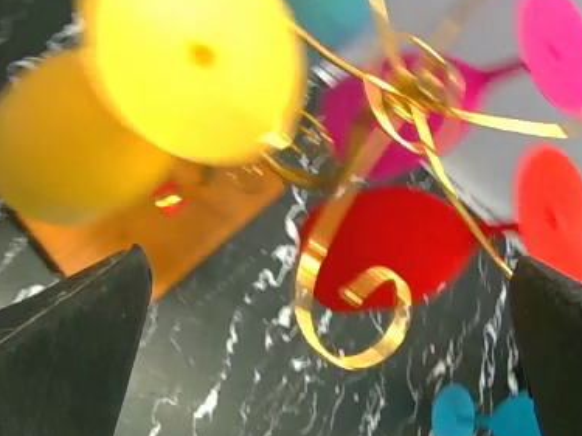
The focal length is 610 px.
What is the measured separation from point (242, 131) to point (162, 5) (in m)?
0.047

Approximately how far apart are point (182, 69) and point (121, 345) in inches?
3.71

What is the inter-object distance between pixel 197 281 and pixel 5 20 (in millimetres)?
268

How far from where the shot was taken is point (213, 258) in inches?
22.43

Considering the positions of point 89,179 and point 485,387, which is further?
point 485,387

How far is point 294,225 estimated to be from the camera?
2.051ft

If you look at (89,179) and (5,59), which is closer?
(89,179)

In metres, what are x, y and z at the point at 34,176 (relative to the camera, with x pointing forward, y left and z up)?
(0.273, 0.112, 0.019)

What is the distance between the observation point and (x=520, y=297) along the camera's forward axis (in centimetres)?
13.5

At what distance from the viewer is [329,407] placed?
621mm

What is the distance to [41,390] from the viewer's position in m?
0.100

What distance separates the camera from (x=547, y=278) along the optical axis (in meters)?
0.119

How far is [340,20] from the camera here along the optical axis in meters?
0.357

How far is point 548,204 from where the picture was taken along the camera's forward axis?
294 millimetres

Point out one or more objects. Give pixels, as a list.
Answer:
- wine glass rack (391, 104)

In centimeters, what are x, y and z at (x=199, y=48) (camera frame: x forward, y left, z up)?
(19.7, 3.0, 5.5)

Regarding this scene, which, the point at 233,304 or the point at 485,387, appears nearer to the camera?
the point at 233,304

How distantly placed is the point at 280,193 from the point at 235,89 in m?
0.418
